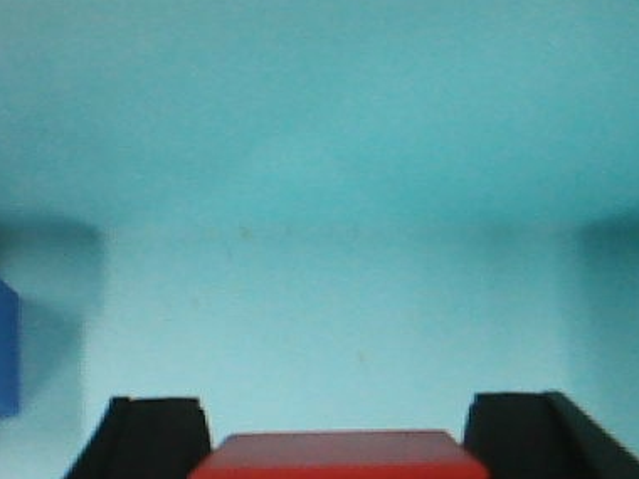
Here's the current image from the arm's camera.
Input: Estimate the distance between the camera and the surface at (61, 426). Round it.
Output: 23 cm.
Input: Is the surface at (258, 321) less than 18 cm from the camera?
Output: No.
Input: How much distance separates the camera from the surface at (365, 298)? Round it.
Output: 24 cm.
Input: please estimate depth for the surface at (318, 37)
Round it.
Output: 17 cm.
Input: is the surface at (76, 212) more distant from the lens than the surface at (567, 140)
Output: Yes.
